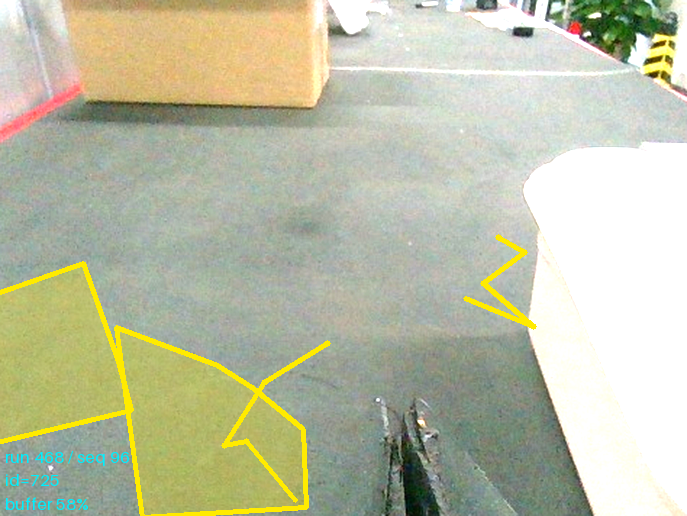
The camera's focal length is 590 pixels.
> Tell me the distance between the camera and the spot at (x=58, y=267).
About 61.3 centimetres from the camera.
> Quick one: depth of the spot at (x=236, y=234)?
I'd say 68.3 centimetres.
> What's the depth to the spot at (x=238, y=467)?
Around 38.1 centimetres.
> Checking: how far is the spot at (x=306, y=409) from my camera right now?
I'd estimate 42.8 centimetres.
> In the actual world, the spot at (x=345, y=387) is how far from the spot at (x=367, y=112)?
The distance is about 77.1 centimetres.
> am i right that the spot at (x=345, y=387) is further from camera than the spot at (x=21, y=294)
no
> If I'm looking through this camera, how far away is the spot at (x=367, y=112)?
Close to 112.1 centimetres.
